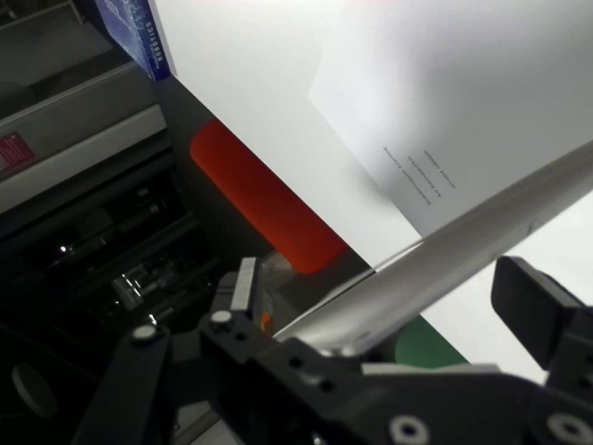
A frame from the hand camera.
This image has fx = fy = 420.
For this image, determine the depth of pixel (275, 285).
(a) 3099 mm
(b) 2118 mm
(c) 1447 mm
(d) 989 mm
b
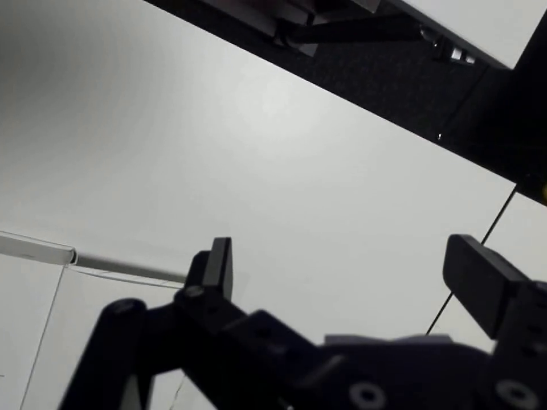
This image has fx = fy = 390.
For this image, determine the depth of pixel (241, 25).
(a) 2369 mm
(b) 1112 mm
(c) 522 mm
b
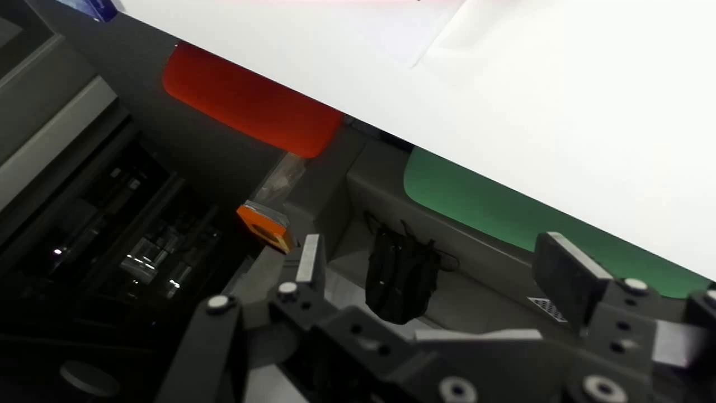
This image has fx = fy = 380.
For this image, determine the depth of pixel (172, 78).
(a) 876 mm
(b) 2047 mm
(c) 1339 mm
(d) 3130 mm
a
